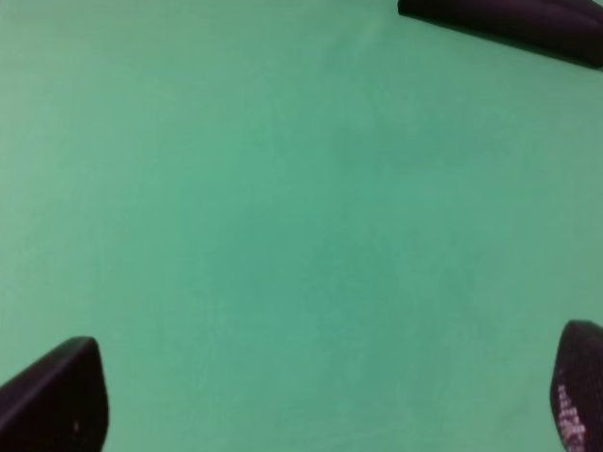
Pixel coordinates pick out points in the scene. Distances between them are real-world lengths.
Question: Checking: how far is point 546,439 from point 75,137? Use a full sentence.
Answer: Measured in 3D, the distance from point 546,439 to point 75,137 is 14.6 inches.

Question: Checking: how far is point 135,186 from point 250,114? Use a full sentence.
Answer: Measured in 3D, the distance from point 135,186 to point 250,114 is 4.2 inches.

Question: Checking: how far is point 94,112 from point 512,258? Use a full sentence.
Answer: Measured in 3D, the distance from point 94,112 to point 512,258 is 12.7 inches.

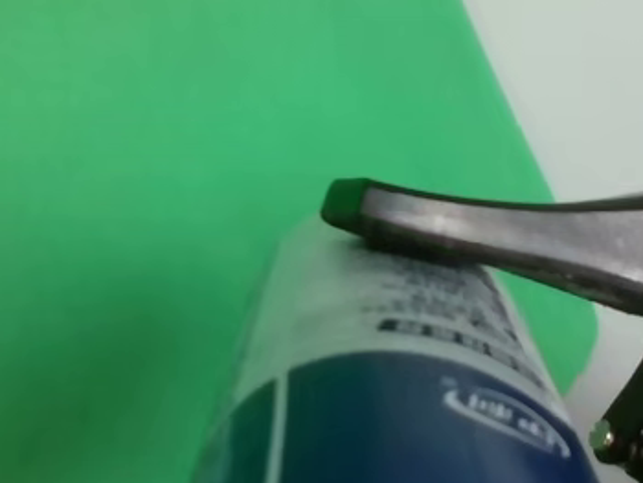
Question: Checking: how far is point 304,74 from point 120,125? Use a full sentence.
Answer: Measured in 3D, the distance from point 304,74 to point 120,125 is 3.9 inches.

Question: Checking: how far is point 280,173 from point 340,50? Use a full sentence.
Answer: Measured in 3D, the distance from point 280,173 to point 340,50 is 2.8 inches.

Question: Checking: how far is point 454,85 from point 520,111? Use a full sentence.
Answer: Measured in 3D, the distance from point 454,85 to point 520,111 is 2.0 inches.

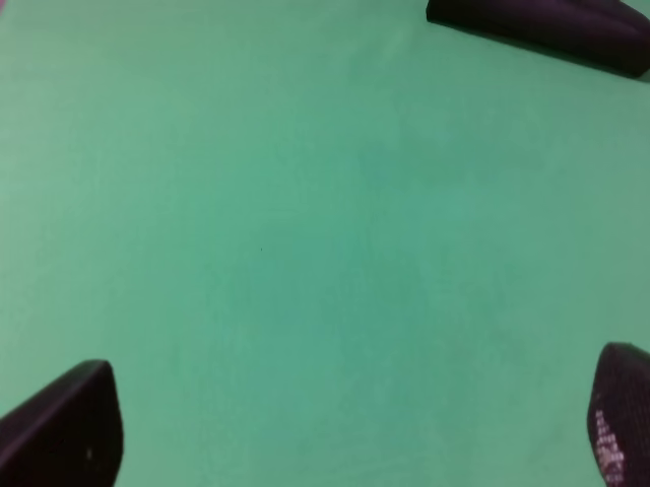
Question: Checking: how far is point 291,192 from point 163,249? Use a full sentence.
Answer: Measured in 3D, the distance from point 291,192 to point 163,249 is 3.7 inches.

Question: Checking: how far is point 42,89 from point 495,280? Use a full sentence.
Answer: Measured in 3D, the distance from point 42,89 to point 495,280 is 13.9 inches.

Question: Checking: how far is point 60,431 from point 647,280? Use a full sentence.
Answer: Measured in 3D, the distance from point 60,431 to point 647,280 is 15.7 inches.

